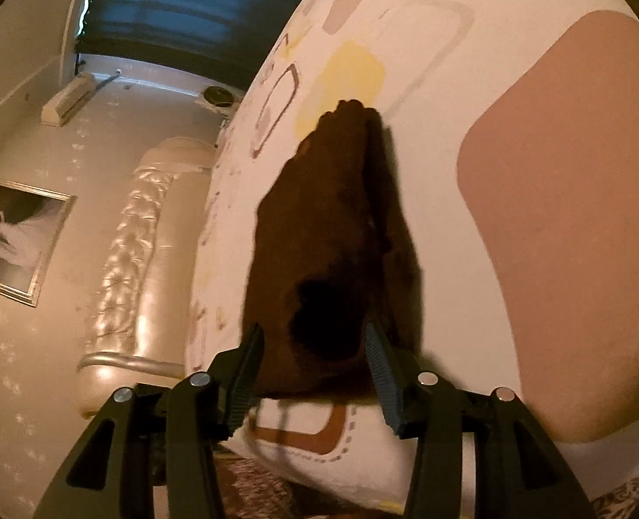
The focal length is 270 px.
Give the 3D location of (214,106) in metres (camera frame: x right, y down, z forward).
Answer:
(-1.017, -1.494, 2.181)

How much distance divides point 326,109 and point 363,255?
9.52 inches

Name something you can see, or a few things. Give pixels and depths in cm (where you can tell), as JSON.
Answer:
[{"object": "garment", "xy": [324, 240]}, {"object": "patterned carpet", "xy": [262, 493]}, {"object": "padded cream headboard", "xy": [139, 240], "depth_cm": 126.8}]

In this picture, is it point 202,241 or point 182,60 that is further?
point 182,60

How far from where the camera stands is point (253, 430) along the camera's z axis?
306 mm

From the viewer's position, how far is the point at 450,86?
0.458 feet

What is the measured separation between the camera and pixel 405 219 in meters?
0.164

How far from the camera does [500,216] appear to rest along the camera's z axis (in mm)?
107

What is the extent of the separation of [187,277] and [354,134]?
4.124ft

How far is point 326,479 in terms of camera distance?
0.165 m

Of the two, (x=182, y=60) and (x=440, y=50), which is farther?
(x=182, y=60)

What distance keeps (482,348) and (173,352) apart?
1.235 metres

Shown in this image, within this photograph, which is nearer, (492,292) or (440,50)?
(492,292)

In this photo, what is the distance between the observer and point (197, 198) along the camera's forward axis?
1.478 m

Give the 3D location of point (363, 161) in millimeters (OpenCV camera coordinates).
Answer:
(37, -80, 209)

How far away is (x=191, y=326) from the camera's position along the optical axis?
1.018m

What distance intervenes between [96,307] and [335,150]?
4.798 feet

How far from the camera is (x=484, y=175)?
117mm
